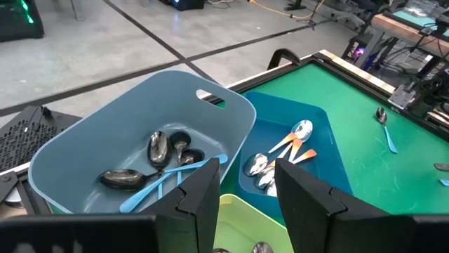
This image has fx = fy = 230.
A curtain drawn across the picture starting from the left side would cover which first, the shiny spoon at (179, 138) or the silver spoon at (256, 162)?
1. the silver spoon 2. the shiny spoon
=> 2. the shiny spoon
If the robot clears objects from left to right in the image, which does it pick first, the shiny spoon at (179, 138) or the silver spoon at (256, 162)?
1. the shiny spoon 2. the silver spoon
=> 1. the shiny spoon
